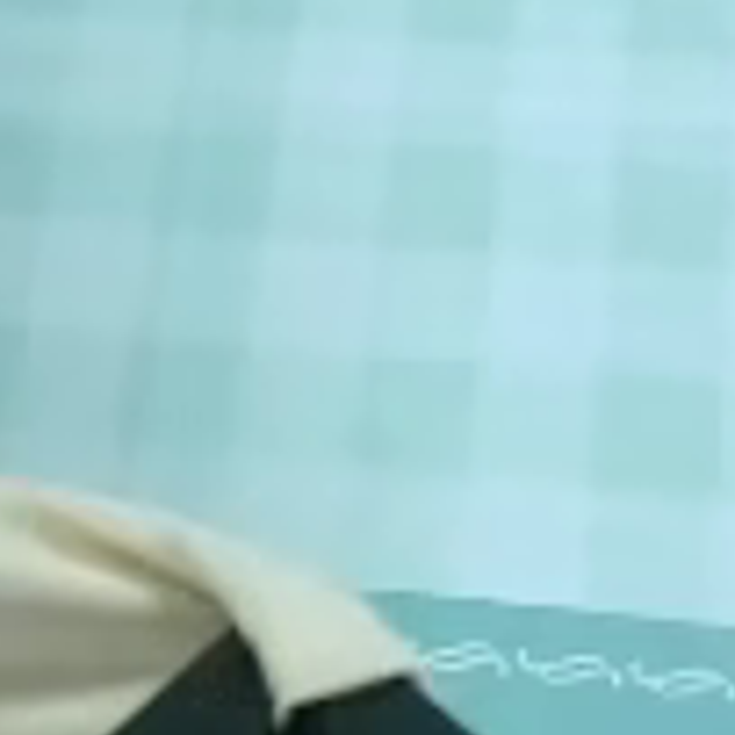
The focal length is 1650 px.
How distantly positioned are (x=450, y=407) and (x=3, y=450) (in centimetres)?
15.2

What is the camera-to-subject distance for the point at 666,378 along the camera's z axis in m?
0.558

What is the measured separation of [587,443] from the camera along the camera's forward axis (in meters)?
0.551

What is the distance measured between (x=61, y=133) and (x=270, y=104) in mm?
77

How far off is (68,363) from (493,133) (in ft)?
0.556

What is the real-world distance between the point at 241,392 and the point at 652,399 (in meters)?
0.137

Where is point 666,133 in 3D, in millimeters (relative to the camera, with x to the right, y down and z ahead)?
(104, -82, 582)

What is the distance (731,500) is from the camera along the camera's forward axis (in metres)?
0.545

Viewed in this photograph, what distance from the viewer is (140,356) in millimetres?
565

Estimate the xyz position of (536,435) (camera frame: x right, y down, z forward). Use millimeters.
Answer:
(56, 23, 552)

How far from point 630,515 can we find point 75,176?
22.7 cm

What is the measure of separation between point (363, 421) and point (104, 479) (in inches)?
3.53

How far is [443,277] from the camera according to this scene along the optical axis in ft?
1.870

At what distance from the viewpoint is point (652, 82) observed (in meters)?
0.588

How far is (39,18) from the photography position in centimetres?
60.6

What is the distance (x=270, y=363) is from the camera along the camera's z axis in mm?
563

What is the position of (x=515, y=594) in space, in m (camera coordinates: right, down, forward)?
(0.047, 0.073, 0.537)

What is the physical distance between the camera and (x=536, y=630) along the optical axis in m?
0.534
